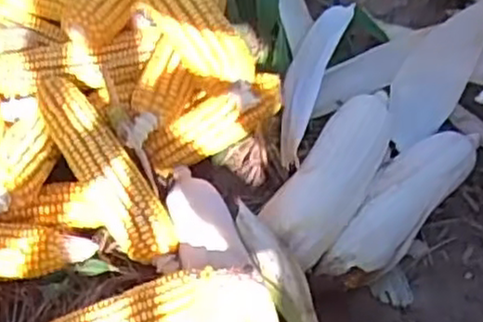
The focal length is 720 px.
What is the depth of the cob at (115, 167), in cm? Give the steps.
Opposite edges: (41, 73), (157, 262)
Real span ≈ 18.7 cm
Span in pixels = sqrt((157 - 41)^2 + (262 - 73)^2) = 222 px
Depth = focal length * real span / span in pixels = 720 * 18.7 / 222 = 60.6 cm
